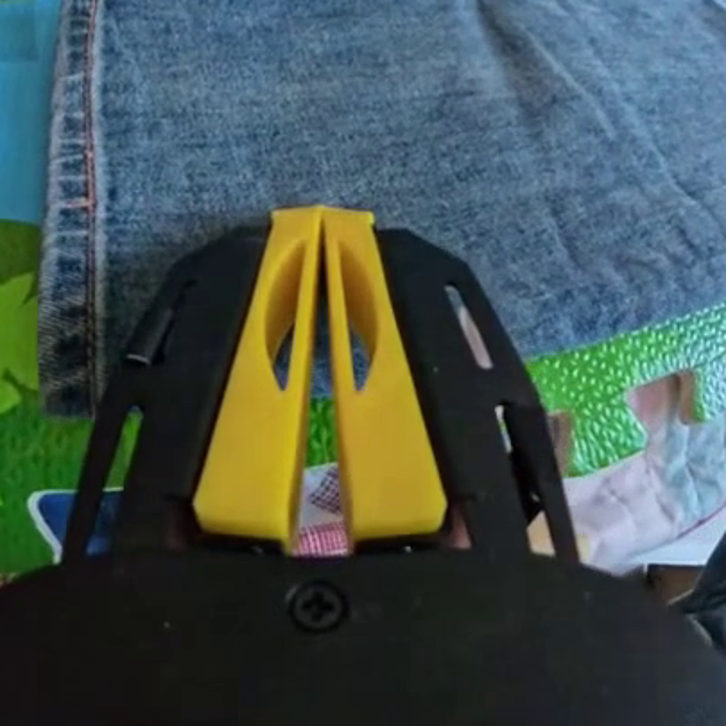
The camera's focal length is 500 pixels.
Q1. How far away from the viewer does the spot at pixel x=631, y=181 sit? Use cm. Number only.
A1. 26.6

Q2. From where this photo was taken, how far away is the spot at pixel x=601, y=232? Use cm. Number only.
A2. 25.2

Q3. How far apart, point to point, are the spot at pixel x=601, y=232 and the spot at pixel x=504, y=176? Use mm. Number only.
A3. 62

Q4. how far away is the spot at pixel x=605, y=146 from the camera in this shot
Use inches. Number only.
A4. 10.6

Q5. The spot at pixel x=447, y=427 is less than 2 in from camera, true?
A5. no

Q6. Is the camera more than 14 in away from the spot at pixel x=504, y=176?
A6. no

